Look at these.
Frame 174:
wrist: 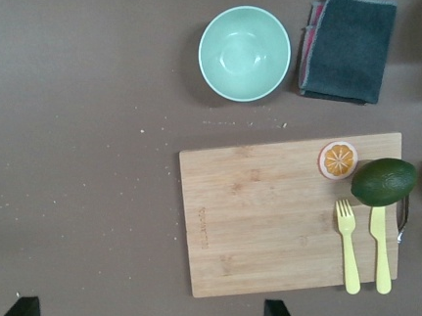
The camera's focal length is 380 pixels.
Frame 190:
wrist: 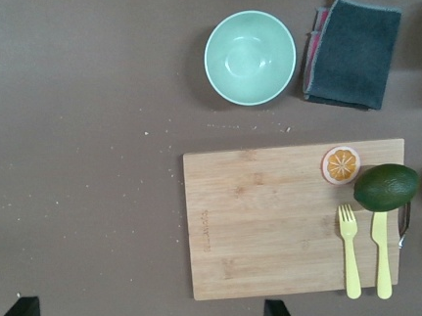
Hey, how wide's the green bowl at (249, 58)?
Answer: 121 mm
